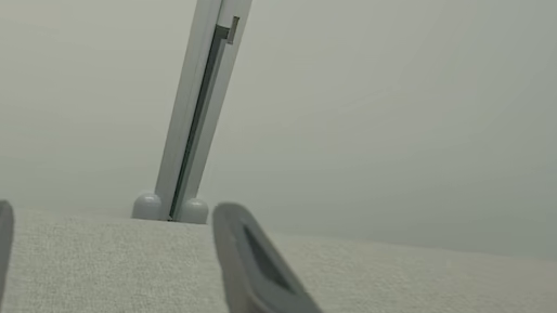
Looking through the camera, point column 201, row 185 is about 78.5 cm away.
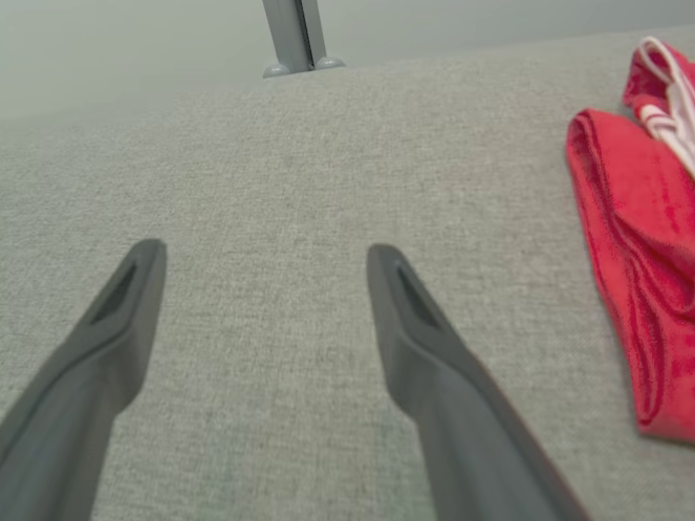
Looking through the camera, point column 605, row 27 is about 58.1 cm away.
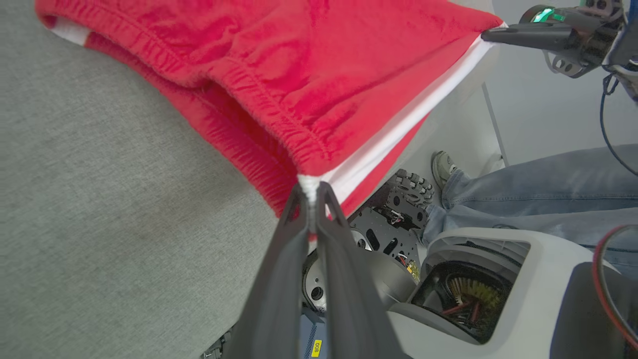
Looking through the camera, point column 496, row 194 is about 78.7 cm away.
